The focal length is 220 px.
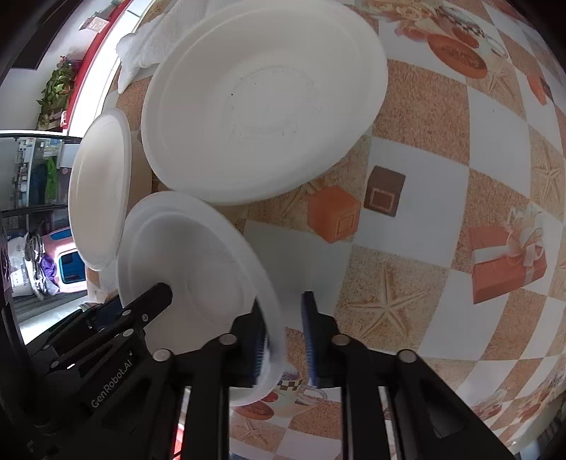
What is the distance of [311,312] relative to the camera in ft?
0.317

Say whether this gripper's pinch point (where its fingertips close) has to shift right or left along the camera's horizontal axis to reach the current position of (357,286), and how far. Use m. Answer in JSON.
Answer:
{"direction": "right", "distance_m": 0.041}

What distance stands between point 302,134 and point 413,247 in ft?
0.298

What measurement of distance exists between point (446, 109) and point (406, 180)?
6.0 centimetres

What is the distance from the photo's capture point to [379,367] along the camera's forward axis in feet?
0.206

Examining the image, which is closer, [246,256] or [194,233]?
[246,256]

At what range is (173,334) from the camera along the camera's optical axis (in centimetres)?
13.5

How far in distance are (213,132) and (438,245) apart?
6.14 inches

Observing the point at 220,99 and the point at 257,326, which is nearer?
the point at 257,326

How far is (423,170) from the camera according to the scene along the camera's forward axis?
103 millimetres

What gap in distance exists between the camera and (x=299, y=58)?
10.7 cm

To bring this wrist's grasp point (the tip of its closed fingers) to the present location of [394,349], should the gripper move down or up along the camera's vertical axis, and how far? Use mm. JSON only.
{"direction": "down", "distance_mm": 40}

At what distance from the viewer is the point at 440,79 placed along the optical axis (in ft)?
0.289

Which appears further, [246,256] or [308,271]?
[308,271]

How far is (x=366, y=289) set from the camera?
120 millimetres

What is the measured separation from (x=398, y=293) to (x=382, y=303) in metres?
0.011

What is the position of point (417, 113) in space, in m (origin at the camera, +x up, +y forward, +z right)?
(0.073, 0.098, 0.079)

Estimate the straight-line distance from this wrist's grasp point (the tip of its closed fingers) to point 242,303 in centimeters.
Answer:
3.2

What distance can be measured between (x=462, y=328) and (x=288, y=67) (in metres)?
0.212

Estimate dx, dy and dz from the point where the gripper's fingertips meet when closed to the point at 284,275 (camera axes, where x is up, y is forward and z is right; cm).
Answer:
(1.3, 0.2, -0.1)

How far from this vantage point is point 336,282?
0.124 m

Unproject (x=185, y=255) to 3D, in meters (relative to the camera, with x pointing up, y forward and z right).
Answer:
(-0.014, 0.141, -0.069)

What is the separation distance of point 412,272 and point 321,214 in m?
0.065

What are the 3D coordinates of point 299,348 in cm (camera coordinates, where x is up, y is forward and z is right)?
(-7.7, 13.6, 1.0)

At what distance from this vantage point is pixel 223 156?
12.2 cm
